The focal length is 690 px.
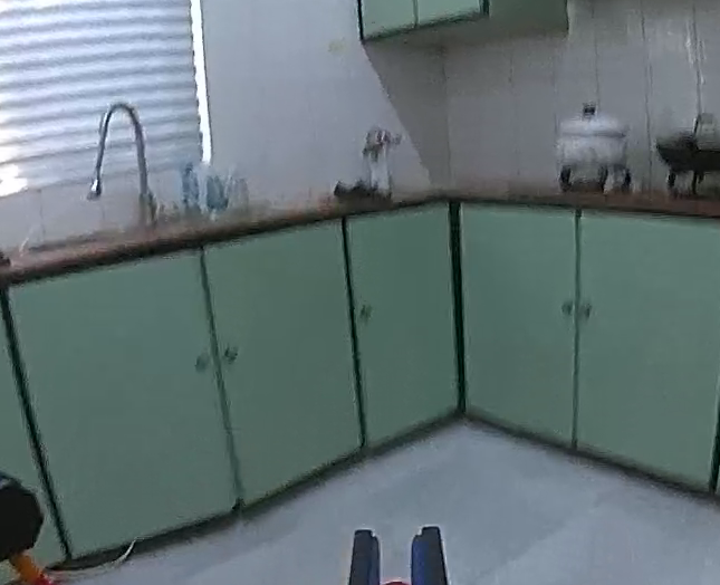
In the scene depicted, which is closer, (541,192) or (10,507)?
(10,507)

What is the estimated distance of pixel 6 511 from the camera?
0.141m

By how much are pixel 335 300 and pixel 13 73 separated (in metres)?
1.187

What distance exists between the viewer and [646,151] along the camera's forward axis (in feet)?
7.036

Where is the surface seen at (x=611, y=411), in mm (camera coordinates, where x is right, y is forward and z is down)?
(703, 1809, 324)

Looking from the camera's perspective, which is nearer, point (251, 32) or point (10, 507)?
point (10, 507)

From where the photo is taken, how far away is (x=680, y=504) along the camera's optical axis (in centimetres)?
161.5

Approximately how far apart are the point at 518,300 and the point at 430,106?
43.62 inches

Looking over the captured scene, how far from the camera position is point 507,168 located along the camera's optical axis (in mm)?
2650

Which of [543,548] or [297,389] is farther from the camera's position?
[297,389]

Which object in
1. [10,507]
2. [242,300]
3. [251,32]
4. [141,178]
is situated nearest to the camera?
[10,507]

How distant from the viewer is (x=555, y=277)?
189.4 cm

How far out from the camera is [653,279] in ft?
5.357

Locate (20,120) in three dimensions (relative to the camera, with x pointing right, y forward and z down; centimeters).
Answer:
(-99.9, 180.9, -53.1)

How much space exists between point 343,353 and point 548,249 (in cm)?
65.4

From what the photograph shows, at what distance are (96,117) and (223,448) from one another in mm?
1077

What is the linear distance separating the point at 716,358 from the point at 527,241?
2.153ft

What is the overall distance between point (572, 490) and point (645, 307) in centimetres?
54.4

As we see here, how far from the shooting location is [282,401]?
1.808 meters

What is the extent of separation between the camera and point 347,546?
1.602m

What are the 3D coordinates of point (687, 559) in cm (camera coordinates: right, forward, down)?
(75.9, 137.1, 60.6)

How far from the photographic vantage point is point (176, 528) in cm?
172.8

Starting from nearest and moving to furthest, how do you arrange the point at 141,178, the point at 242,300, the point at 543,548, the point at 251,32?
the point at 543,548 < the point at 242,300 < the point at 141,178 < the point at 251,32
